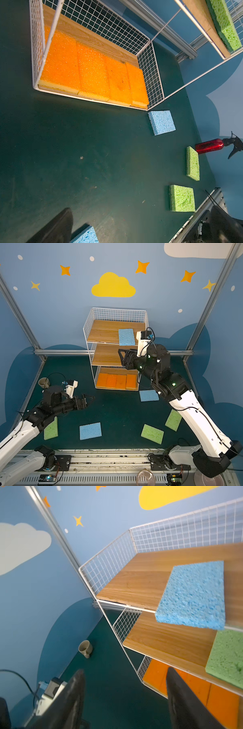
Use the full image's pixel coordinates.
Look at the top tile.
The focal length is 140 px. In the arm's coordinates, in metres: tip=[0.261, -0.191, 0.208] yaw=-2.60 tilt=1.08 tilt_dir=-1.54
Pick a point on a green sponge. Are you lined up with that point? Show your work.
Green sponge: pixel (223, 23)
Where the gripper would land if lowered vertically: (58, 206)
Error right in the image: about 0.123 m
Error up in the image: about 0.259 m
Image right, in the arm's axes = (cos(yaw), sin(yaw)) = (cos(-2.60), sin(-2.60)) = (-0.857, -0.516)
Image up, in the arm's axes = (-sin(yaw), cos(yaw)) = (0.516, -0.857)
Move = error right * image right + error up * image up = 0.123 * (-0.857, -0.516) + 0.259 * (0.516, -0.857) = (0.028, -0.285) m
Target = tip + move = (0.261, -0.191) + (0.028, -0.285) = (0.289, -0.476) m
Distance to move = sqrt(0.028^2 + (-0.285)^2) = 0.286 m
Lined up (within 0.02 m)? 0.286 >= 0.02, so no
